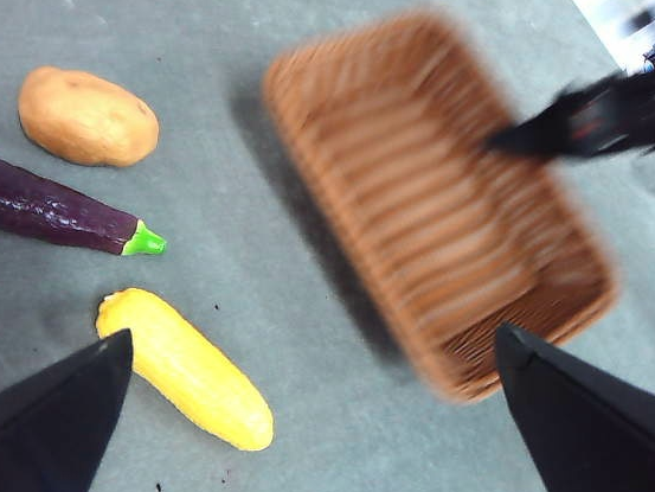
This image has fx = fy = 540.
(1) At which pixel can you see the corn, and how far away, in cm?
Solution: [181, 365], 32.1cm
(2) Is pixel [85, 296] less than 50cm from the camera? Return a boolean.
Solution: true
